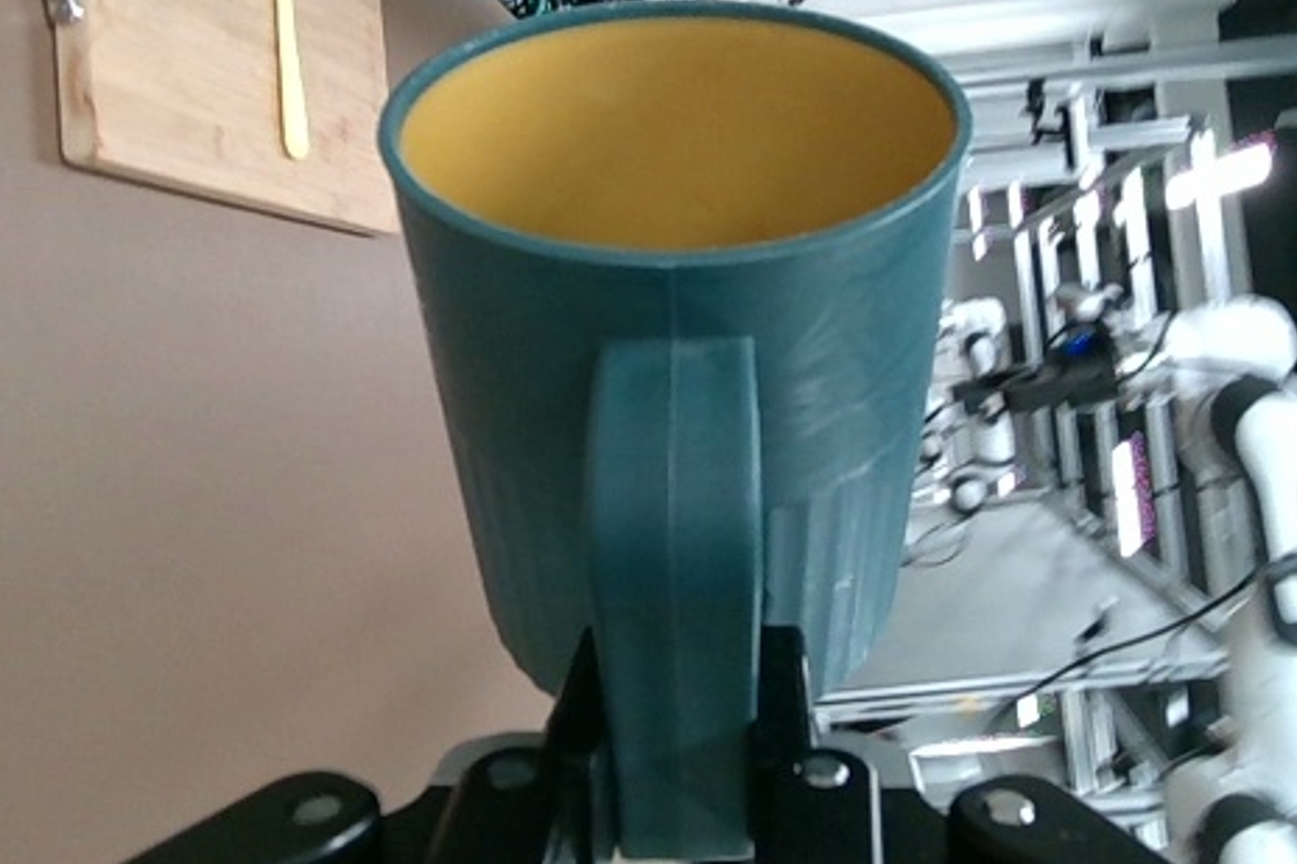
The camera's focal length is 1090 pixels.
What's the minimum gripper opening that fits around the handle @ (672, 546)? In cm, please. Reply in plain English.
The estimated width of the handle @ (672, 546) is 1.7 centimetres.
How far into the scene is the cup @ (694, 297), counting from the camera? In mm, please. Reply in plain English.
Along the camera's viewing axis, the cup @ (694, 297) is 118 millimetres out.
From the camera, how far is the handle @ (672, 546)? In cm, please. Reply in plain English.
The z-distance from the camera to the handle @ (672, 546) is 10.7 centimetres.
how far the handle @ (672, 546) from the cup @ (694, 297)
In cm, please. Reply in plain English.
Taking depth into account, the handle @ (672, 546) and the cup @ (694, 297) are 2.7 centimetres apart.
